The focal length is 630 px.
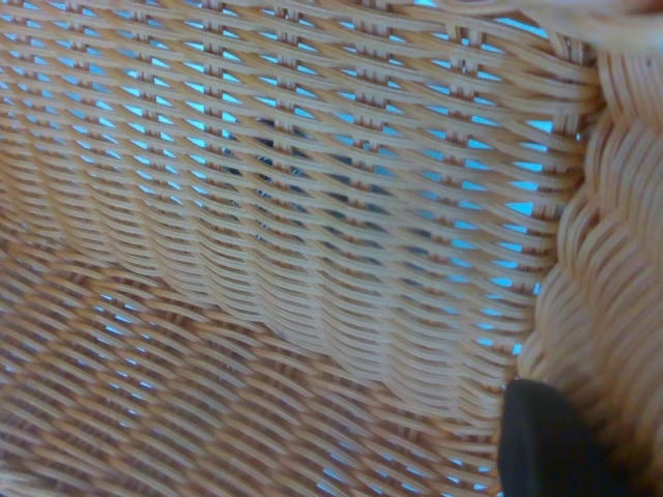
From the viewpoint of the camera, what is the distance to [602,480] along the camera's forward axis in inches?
3.44

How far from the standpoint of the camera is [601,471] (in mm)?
90

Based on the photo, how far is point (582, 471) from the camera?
3.54 inches

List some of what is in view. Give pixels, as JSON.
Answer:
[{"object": "brown basket", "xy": [310, 259]}]

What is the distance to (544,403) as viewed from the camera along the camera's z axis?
0.11 metres
